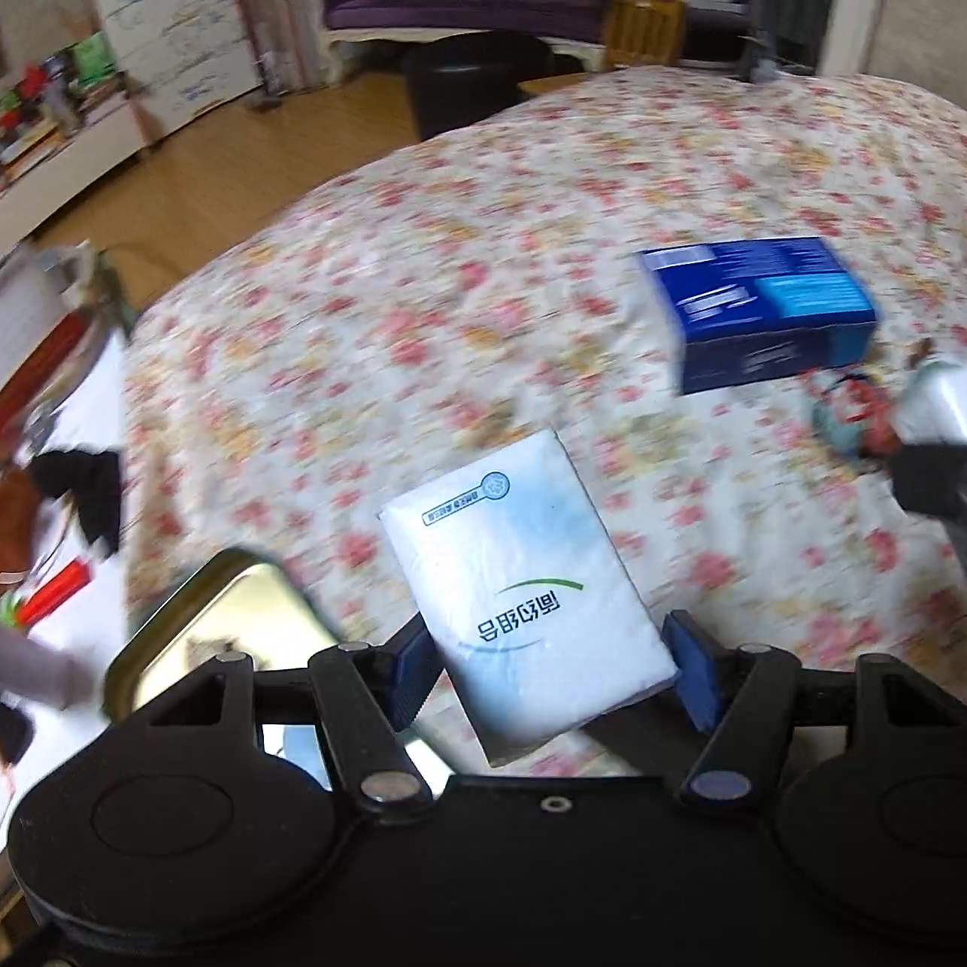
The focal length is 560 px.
Between the white tissue packet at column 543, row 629 and the big blue tissue pack, the tinier object in reality is the white tissue packet.
the big blue tissue pack is the destination; in depth from the camera, the white tissue packet goes farther
the on-screen vertical direction for getting the white tissue packet to the big blue tissue pack is up
If the robot picked up the white tissue packet, it would carry it to the big blue tissue pack by moving it to the right in the frame.
